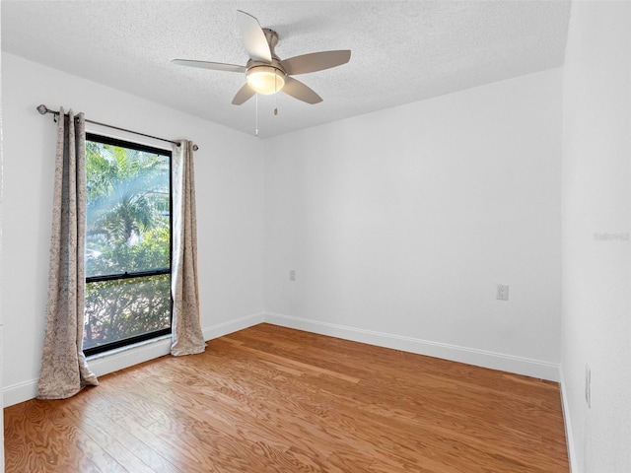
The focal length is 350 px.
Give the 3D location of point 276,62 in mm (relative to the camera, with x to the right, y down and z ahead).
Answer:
(-237, -1060, 2148)

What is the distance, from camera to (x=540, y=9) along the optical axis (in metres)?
2.08

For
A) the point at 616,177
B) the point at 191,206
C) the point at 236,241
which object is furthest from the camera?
the point at 236,241

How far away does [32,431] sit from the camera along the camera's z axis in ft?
7.31

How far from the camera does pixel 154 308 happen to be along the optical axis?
11.8 feet

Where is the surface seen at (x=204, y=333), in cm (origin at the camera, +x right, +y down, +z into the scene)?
(-123, 108, 390)

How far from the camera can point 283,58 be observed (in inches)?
104

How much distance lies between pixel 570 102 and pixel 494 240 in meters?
1.24

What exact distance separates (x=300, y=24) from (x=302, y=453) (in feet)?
8.46

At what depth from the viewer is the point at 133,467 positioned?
75.7 inches

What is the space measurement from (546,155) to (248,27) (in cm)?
248

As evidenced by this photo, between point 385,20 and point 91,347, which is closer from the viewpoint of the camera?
point 385,20

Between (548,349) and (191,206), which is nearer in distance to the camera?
(548,349)

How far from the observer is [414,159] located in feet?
11.5

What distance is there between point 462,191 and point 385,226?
83 cm

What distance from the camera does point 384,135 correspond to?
3688mm

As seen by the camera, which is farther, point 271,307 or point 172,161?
point 271,307

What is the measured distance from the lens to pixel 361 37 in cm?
236

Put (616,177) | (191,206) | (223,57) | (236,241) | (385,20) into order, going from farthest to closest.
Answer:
(236,241)
(191,206)
(223,57)
(385,20)
(616,177)

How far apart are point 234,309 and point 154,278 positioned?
3.53 feet

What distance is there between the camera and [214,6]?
6.71 feet

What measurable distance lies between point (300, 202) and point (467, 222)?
199 cm

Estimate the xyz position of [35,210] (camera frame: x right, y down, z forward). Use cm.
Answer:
(-213, -20, 268)
